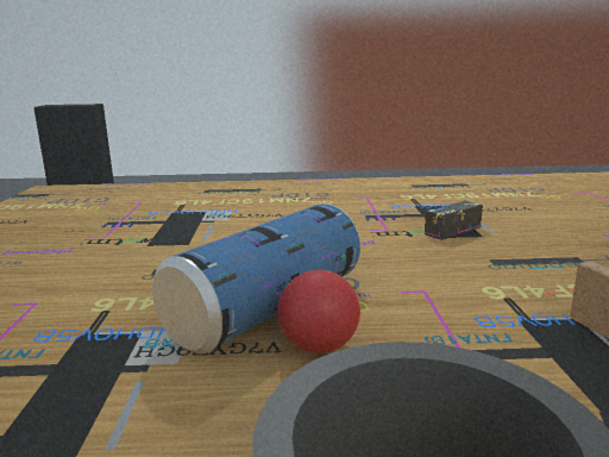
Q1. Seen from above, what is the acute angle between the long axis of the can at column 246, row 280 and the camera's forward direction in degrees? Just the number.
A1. 39

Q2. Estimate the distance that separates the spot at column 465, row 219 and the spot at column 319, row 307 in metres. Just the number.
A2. 0.245

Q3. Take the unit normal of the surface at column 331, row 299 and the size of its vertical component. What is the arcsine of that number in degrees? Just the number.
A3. 41

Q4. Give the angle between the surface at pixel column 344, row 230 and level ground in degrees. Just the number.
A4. 55

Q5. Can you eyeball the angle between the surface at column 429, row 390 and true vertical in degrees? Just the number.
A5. 0

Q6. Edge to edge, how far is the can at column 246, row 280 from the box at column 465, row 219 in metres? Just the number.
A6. 0.114

